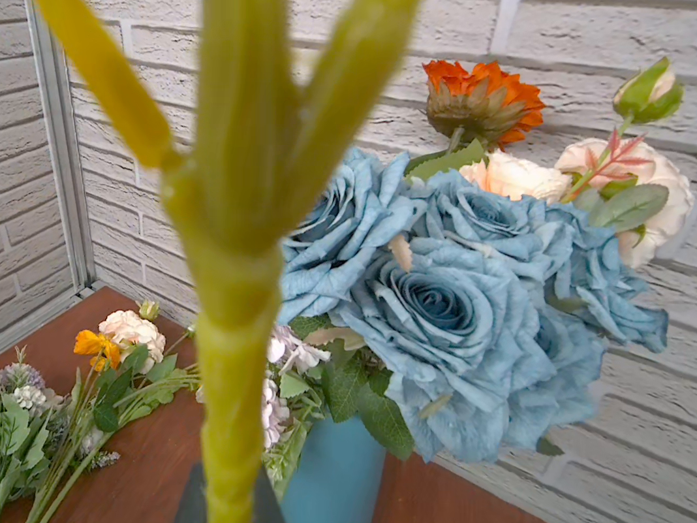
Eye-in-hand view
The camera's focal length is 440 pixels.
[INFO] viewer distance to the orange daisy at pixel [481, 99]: 0.375 metres.
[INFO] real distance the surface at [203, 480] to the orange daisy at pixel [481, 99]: 0.356 metres.
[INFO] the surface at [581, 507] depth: 0.601 metres.
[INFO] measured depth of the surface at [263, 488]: 0.083 metres.
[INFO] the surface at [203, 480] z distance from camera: 0.080 metres.
